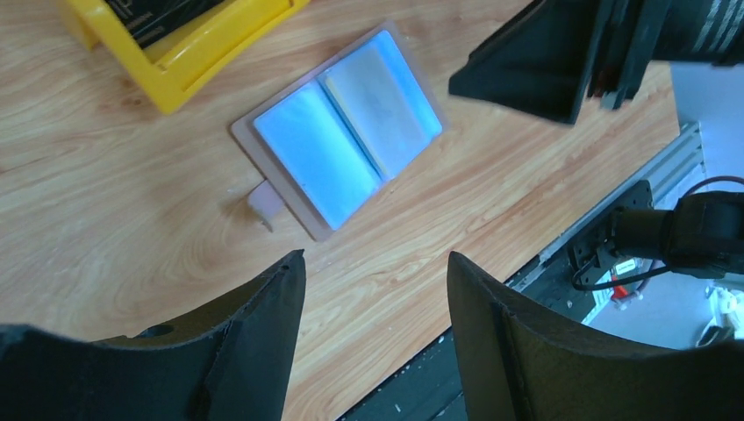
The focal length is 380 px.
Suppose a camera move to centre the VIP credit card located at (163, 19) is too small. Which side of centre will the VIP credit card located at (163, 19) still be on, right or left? left
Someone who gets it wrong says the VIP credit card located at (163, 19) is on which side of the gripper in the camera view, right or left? right
